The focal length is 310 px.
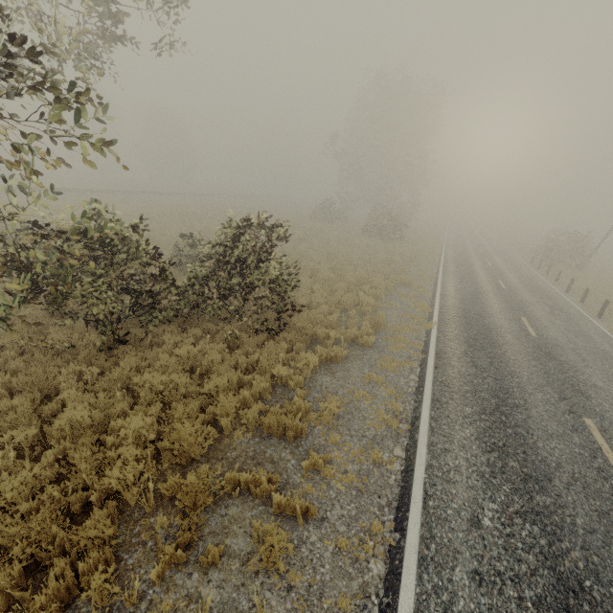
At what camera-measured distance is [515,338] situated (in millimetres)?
11484

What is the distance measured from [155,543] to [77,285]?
564 centimetres

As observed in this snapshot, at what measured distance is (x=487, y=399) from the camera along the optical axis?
7715 millimetres

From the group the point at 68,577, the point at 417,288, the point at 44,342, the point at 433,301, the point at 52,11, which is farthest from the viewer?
the point at 417,288

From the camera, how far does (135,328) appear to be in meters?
9.20

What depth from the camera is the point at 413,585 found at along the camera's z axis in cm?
391

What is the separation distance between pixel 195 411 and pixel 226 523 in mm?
2416

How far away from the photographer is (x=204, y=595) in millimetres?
3689

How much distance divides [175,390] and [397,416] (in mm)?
5032

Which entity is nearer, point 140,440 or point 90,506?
point 90,506

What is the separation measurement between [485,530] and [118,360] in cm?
825

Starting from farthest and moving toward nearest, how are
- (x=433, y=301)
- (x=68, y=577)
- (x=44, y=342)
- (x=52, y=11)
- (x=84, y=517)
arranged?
1. (x=433, y=301)
2. (x=44, y=342)
3. (x=52, y=11)
4. (x=84, y=517)
5. (x=68, y=577)

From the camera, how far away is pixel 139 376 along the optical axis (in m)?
6.51

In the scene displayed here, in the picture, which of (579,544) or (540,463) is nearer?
(579,544)

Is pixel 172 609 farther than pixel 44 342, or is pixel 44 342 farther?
pixel 44 342

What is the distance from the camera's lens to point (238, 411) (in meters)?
6.09

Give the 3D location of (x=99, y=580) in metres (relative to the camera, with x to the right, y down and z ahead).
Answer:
(-2.30, 3.04, 3.39)

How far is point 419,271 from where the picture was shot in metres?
20.5

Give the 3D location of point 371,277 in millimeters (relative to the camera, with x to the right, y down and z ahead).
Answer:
(3464, -1565, 16422)

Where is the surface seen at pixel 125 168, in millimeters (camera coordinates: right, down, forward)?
(-2547, -1953, 4324)

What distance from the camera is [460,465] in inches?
226
